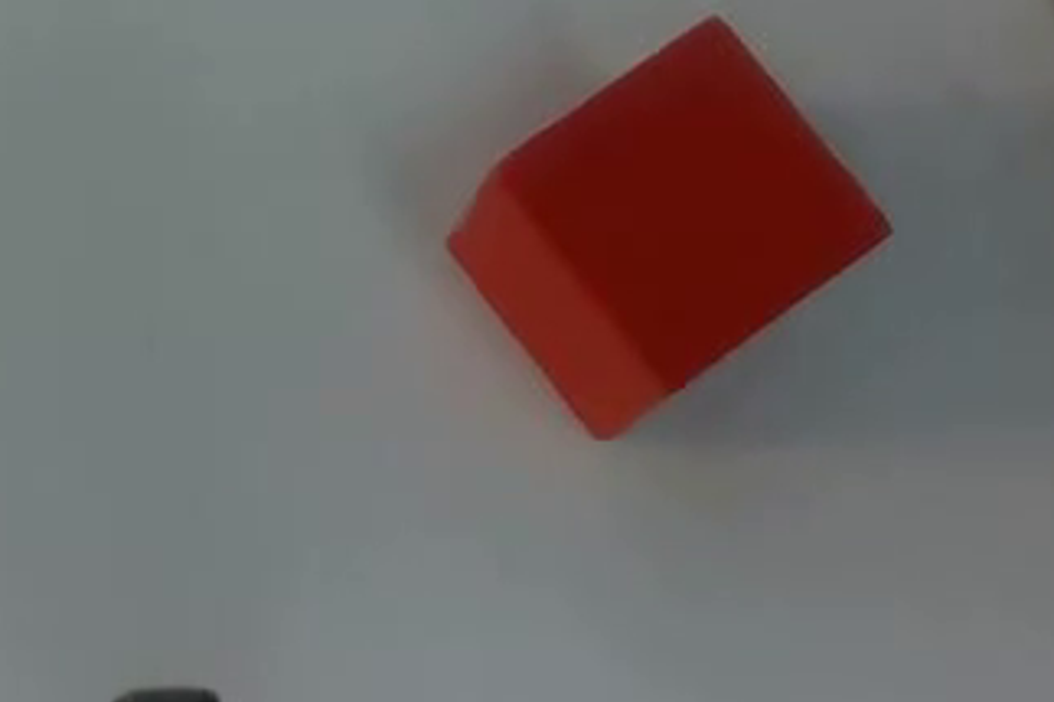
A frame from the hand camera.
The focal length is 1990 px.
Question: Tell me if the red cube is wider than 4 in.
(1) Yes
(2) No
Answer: (2) No

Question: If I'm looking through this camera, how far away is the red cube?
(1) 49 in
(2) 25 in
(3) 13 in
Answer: (3) 13 in

